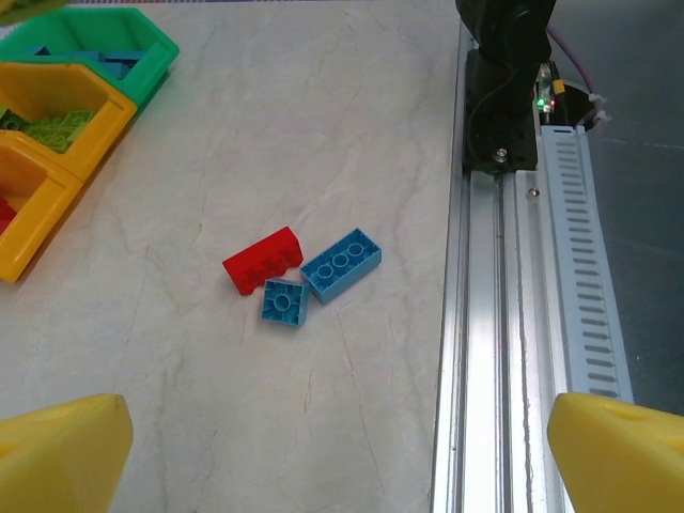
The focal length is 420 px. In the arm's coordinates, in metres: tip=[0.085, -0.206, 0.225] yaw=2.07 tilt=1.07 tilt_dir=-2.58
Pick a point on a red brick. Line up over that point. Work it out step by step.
Red brick: at (262, 259)
Going straight down, the gripper lands at: (372, 502)
Offset right in the image ≈ -0.079 m
Offset up in the image ≈ 0.172 m
Image right, in the arm's axes = (cos(yaw), sin(yaw)) = (cos(2.07), sin(2.07)) = (-0.479, 0.878)
Image up, in the arm's axes = (-sin(yaw), cos(yaw)) = (-0.878, -0.479)
Move = offset right * image right + offset up * image up = -0.079 * (-0.479, 0.878) + 0.172 * (-0.878, -0.479) = (-0.113, -0.152) m
Goal = tip + move = (0.085, -0.206) + (-0.113, -0.152) = (-0.028, -0.358) m
Length of the move = sqrt((-0.113)^2 + (-0.152)^2) = 0.189 m
Already lined up (within 0.02 m)? 0.189 >= 0.02, so no
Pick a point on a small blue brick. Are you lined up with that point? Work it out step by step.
Small blue brick: at (284, 300)
Going straight down, the gripper lands at: (372, 502)
Offset right in the image ≈ -0.061 m
Offset up in the image ≈ 0.138 m
Image right, in the arm's axes = (cos(yaw), sin(yaw)) = (cos(2.07), sin(2.07)) = (-0.479, 0.878)
Image up, in the arm's axes = (-sin(yaw), cos(yaw)) = (-0.878, -0.479)
Move = offset right * image right + offset up * image up = -0.061 * (-0.479, 0.878) + 0.138 * (-0.878, -0.479) = (-0.092, -0.120) m
Goal = tip + move = (0.085, -0.206) + (-0.092, -0.120) = (-0.007, -0.326) m
Length of the move = sqrt((-0.092)^2 + (-0.120)^2) = 0.151 m
Lined up (within 0.02 m)? 0.151 >= 0.02, so no
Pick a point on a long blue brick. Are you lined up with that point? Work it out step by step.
Long blue brick: at (341, 264)
Going straight down, the gripper lands at: (372, 502)
Offset right in the image ≈ -0.016 m
Offset up in the image ≈ 0.175 m
Image right, in the arm's axes = (cos(yaw), sin(yaw)) = (cos(2.07), sin(2.07)) = (-0.479, 0.878)
Image up, in the arm's axes = (-sin(yaw), cos(yaw)) = (-0.878, -0.479)
Move = offset right * image right + offset up * image up = -0.016 * (-0.479, 0.878) + 0.175 * (-0.878, -0.479) = (-0.146, -0.098) m
Goal = tip + move = (0.085, -0.206) + (-0.146, -0.098) = (-0.061, -0.304) m
Length of the move = sqrt((-0.146)^2 + (-0.098)^2) = 0.176 m
Lined up (within 0.02 m)? 0.176 >= 0.02, so no
